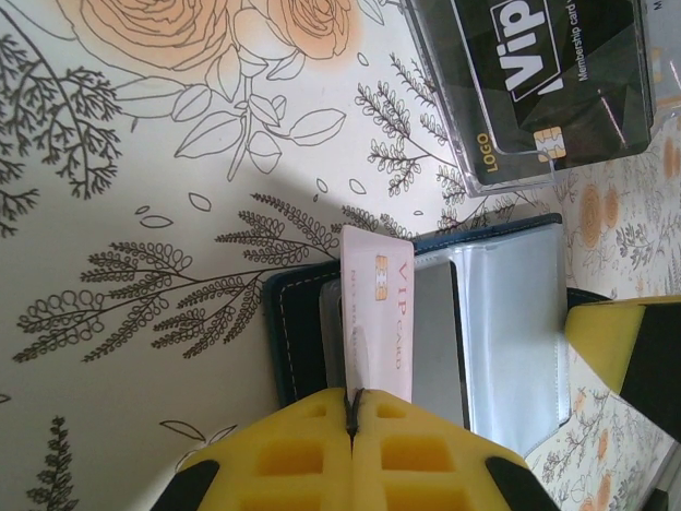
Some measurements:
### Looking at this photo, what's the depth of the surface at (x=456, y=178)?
15.8 cm

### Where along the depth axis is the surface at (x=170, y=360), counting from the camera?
8.9 cm

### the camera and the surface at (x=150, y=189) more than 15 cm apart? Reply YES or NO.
NO

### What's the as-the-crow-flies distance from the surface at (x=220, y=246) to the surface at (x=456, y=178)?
9.7 cm

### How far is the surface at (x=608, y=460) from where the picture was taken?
30.3 cm

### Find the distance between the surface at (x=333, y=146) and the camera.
11.7 cm

